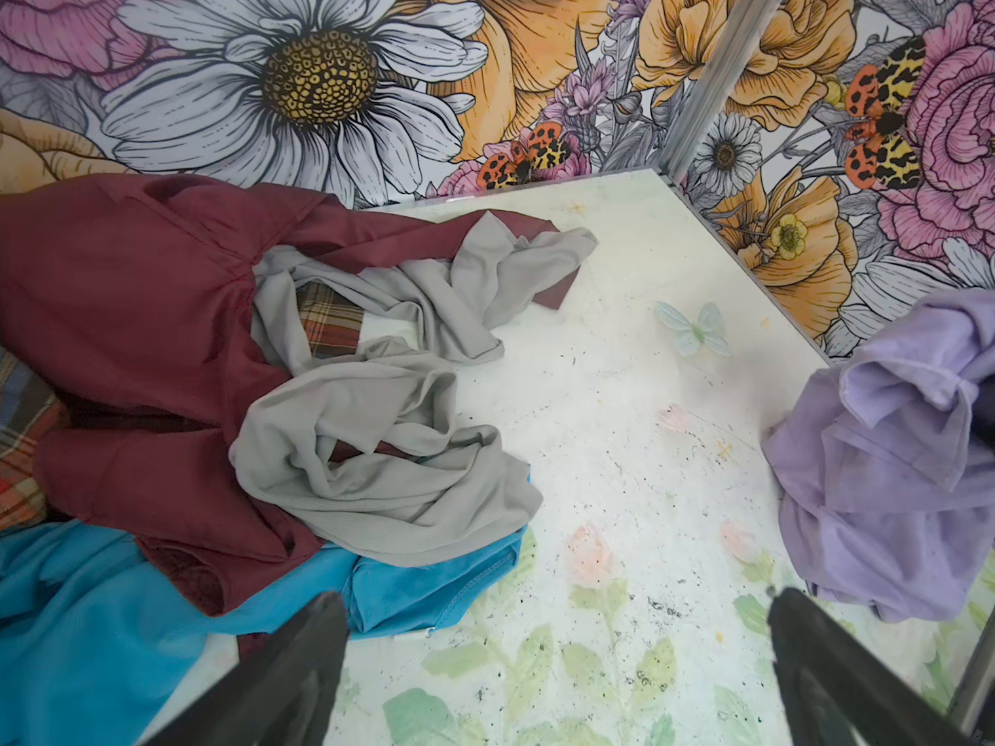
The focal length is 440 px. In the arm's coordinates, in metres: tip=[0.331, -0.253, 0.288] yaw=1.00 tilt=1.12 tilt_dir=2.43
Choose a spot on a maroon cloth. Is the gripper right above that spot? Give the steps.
Maroon cloth: pixel (120, 259)
Where the gripper would land: (447, 690)
Error right in the picture ≈ -0.256 m
Error up in the picture ≈ 0.218 m
Picture right, in the arm's axes = (cos(yaw), sin(yaw)) = (cos(1.00), sin(1.00)) = (0.540, 0.841)
Picture up, in the arm's axes = (-sin(yaw), cos(yaw)) = (-0.841, 0.540)
Move = error right · picture right + error up · picture up = -0.256 · (0.540, 0.841) + 0.218 · (-0.841, 0.540) = (-0.322, -0.098) m
New position = tip + move = (0.331, -0.253) + (-0.322, -0.098) = (0.009, -0.351) m
Distance to move = √((-0.322)² + (-0.098)²) = 0.337 m
Lined up (within 0.02 m)? 0.337 ≥ 0.02, so no
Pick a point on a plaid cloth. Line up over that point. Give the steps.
Plaid cloth: pixel (329, 314)
Where the gripper would land: (447, 690)
Error right in the picture ≈ -0.151 m
Error up in the picture ≈ 0.275 m
Picture right, in the arm's axes = (cos(yaw), sin(yaw)) = (cos(1.00), sin(1.00)) = (0.540, 0.841)
Picture up, in the arm's axes = (-sin(yaw), cos(yaw)) = (-0.841, 0.540)
Move = error right · picture right + error up · picture up = -0.151 · (0.540, 0.841) + 0.275 · (-0.841, 0.540) = (-0.313, 0.022) m
New position = tip + move = (0.331, -0.253) + (-0.313, 0.022) = (0.018, -0.231) m
Distance to move = √((-0.313)² + 0.022²) = 0.314 m
Lined up to begin with (within 0.02 m)? 0.314 ≥ 0.02, so no
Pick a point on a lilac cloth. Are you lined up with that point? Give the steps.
Lilac cloth: pixel (893, 505)
Where the gripper would land: (447, 690)
Error right in the picture ≈ 0.337 m
Error up in the picture ≈ 0.114 m
Picture right, in the arm's axes = (cos(yaw), sin(yaw)) = (cos(1.00), sin(1.00)) = (0.540, 0.841)
Picture up, in the arm's axes = (-sin(yaw), cos(yaw)) = (-0.841, 0.540)
Move = error right · picture right + error up · picture up = 0.337 · (0.540, 0.841) + 0.114 · (-0.841, 0.540) = (0.086, 0.345) m
New position = tip + move = (0.331, -0.253) + (0.086, 0.345) = (0.417, 0.092) m
Distance to move = √(0.086² + 0.345²) = 0.356 m
Lined up (within 0.02 m)? 0.356 ≥ 0.02, so no
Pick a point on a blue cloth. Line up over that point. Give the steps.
Blue cloth: pixel (76, 636)
Where the gripper would land: (447, 690)
Error right in the picture ≈ -0.192 m
Error up in the picture ≈ 0.017 m
Picture right, in the arm's axes = (cos(yaw), sin(yaw)) = (cos(1.00), sin(1.00)) = (0.540, 0.841)
Picture up, in the arm's axes = (-sin(yaw), cos(yaw)) = (-0.841, 0.540)
Move = error right · picture right + error up · picture up = -0.192 · (0.540, 0.841) + 0.017 · (-0.841, 0.540) = (-0.118, -0.152) m
New position = tip + move = (0.331, -0.253) + (-0.118, -0.152) = (0.213, -0.405) m
Distance to move = √((-0.118)² + (-0.152)²) = 0.192 m
Lined up to begin with (within 0.02 m)? 0.192 ≥ 0.02, so no
